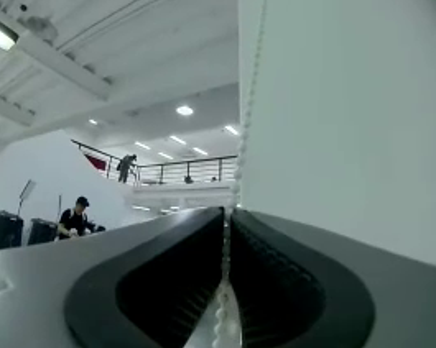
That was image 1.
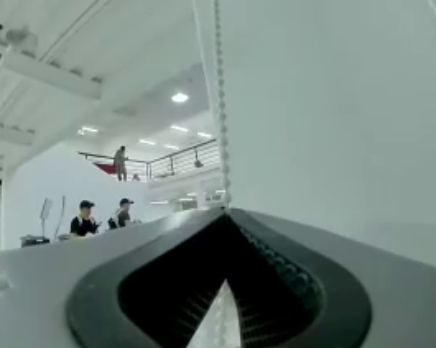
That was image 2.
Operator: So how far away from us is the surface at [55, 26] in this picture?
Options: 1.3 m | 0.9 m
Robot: 1.3 m
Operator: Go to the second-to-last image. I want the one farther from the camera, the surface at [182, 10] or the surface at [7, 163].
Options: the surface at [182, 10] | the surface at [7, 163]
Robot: the surface at [7, 163]
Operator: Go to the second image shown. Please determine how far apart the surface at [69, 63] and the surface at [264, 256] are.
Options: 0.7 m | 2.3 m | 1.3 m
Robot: 2.3 m
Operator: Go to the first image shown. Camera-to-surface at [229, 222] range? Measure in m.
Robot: 0.1 m
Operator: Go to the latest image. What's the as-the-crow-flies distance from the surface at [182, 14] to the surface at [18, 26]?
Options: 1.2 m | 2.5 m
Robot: 1.2 m
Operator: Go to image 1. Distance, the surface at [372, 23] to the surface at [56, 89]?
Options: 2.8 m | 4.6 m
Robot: 2.8 m
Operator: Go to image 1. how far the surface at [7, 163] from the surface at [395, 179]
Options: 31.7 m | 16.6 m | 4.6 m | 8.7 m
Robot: 4.6 m
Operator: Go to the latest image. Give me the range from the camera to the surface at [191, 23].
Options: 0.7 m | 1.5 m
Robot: 1.5 m
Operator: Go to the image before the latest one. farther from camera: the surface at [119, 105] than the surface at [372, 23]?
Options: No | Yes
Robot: Yes
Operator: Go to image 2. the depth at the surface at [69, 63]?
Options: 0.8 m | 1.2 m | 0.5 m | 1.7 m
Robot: 1.7 m
